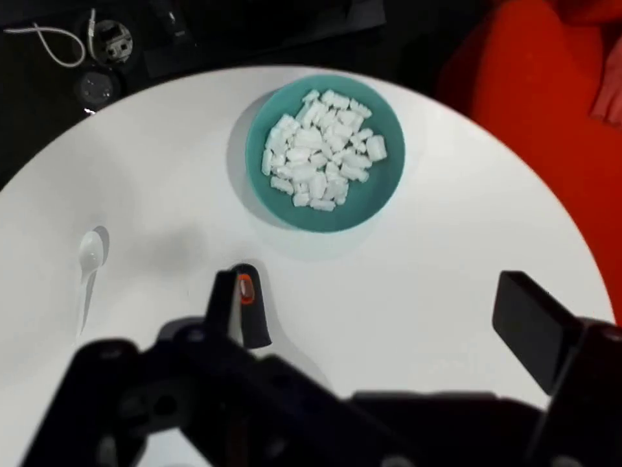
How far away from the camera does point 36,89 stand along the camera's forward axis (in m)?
1.211

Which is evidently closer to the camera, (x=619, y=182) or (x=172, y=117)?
(x=172, y=117)

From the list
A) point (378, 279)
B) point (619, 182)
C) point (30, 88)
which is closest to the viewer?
point (378, 279)

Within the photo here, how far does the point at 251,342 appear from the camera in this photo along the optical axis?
579 millimetres

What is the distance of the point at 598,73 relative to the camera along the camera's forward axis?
0.988 m

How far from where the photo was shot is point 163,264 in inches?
22.84

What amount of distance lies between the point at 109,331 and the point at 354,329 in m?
0.313

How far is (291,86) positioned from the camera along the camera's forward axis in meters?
0.542

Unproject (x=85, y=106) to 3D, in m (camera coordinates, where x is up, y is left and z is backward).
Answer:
(0.335, 0.594, -1.213)

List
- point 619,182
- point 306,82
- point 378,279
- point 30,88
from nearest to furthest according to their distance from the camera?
point 306,82
point 378,279
point 619,182
point 30,88

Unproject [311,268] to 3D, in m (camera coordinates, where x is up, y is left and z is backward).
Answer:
(-0.044, 0.000, -0.603)

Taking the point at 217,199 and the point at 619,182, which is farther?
the point at 619,182

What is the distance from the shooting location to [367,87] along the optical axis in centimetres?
56.4

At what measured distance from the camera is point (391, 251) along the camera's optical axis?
0.613 meters

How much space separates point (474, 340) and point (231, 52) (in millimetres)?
993

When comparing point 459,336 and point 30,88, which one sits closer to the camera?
point 459,336

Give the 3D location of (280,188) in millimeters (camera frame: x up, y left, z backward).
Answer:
(55, 37, -576)

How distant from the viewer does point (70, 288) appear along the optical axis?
573 millimetres

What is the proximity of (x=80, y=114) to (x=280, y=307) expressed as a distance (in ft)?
3.093

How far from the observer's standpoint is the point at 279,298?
604 mm

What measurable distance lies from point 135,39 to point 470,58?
33.50 inches

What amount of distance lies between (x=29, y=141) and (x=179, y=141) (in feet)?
2.970

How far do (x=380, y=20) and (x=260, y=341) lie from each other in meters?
1.038
